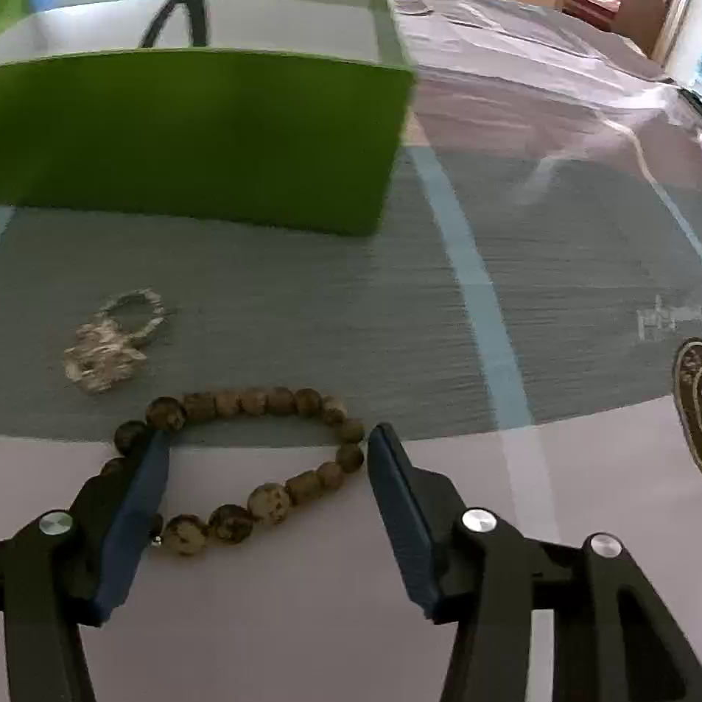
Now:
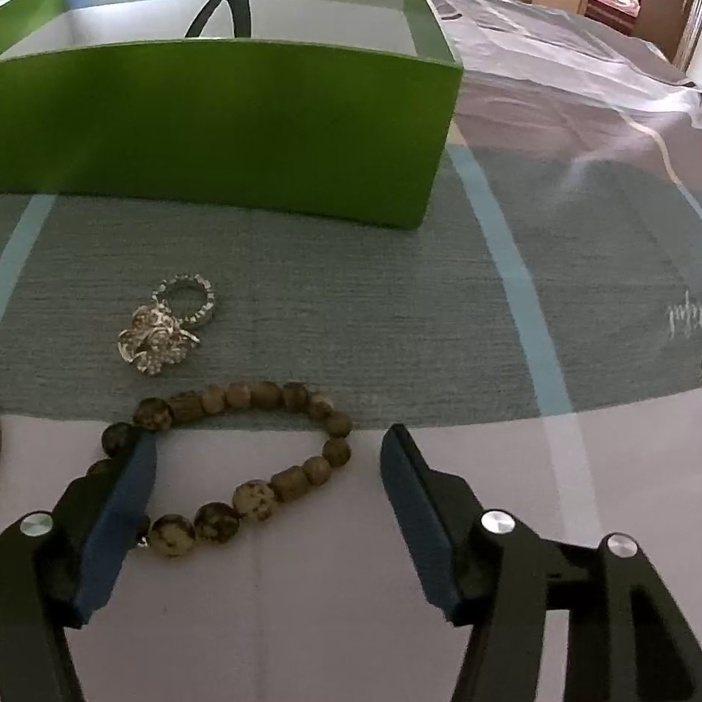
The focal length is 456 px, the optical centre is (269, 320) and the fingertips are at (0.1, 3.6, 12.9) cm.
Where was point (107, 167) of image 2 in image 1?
[65, 178]
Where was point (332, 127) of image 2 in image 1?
[281, 137]
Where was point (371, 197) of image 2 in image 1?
[324, 205]
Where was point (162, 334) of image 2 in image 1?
[109, 351]
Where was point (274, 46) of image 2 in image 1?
[227, 54]
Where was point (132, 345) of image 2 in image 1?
[80, 362]
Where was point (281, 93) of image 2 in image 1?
[236, 101]
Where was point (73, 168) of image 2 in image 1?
[32, 179]
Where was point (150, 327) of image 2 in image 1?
[98, 344]
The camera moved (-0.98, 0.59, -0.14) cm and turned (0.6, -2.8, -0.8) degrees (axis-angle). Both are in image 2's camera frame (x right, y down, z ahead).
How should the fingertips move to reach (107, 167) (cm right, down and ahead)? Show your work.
Match in image 1: (65, 178)
Lens distortion: too large to triangulate
Depth: about 17.5 cm
Right of the camera: about -6.8 cm
Down from the camera: about -6.4 cm
Offset = (right, down, depth) - fingertips = (-6.8, -6.4, 17.5) - (0.1, 3.6, 12.9) = (-6.9, -10.0, 4.6) cm
Between the fingers? no
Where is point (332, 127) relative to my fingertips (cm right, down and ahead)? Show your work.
Match in image 1: (281, 137)
Lens distortion: too large to triangulate
Depth: about 14.5 cm
Right of the camera: about 2.2 cm
Down from the camera: about -6.6 cm
Offset = (right, down, depth) - fingertips = (2.2, -6.6, 14.5) - (0.1, 3.6, 12.9) = (2.1, -10.2, 1.6) cm
Between the fingers? no
